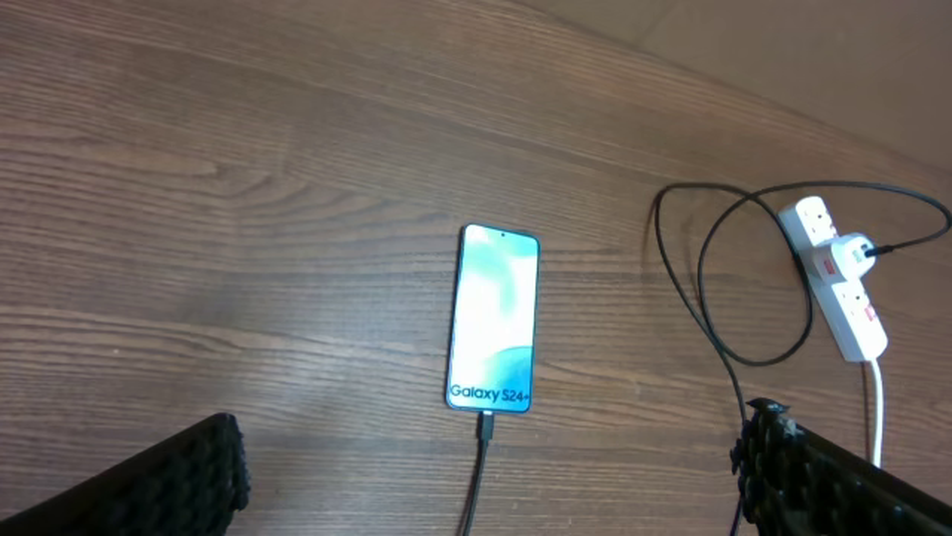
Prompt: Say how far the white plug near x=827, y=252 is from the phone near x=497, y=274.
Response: ~16.1 inches

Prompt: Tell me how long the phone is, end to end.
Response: ~6.2 inches

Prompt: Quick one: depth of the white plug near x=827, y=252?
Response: ~21.8 inches

